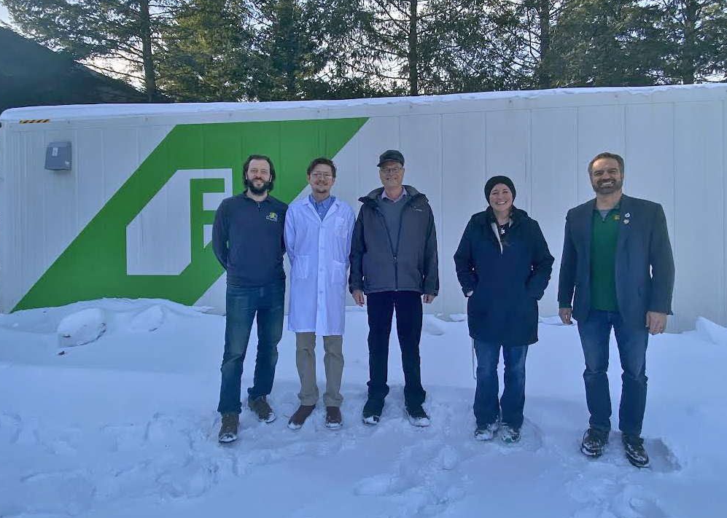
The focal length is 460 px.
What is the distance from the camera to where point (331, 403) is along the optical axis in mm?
2900

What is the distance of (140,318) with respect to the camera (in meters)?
4.51

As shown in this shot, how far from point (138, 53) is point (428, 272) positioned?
15.8 meters

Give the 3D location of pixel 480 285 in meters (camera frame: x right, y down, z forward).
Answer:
(0.68, 0.16, 2.65)

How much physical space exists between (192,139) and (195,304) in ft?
5.54

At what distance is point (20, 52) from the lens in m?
14.5

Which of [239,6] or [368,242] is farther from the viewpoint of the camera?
[239,6]

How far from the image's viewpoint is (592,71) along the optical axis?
1095 cm

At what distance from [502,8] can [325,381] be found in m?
12.2

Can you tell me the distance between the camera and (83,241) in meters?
5.07

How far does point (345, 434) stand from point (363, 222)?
1.28m

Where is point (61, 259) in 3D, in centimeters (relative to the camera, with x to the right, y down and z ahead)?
(-326, 0, 512)

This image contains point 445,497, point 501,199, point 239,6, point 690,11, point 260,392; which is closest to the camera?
point 445,497

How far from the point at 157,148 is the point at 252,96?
8.34 metres

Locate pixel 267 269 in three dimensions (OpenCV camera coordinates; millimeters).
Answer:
(-583, 68, 2859)

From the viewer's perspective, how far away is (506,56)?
12225mm

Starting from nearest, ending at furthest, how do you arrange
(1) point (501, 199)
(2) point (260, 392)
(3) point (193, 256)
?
1. (1) point (501, 199)
2. (2) point (260, 392)
3. (3) point (193, 256)

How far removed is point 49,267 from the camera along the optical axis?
515cm

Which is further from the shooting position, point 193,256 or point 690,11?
point 690,11

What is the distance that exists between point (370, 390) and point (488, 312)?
0.92 meters

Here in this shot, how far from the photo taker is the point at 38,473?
8.02ft

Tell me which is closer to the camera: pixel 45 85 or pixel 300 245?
pixel 300 245

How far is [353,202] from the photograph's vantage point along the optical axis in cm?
447
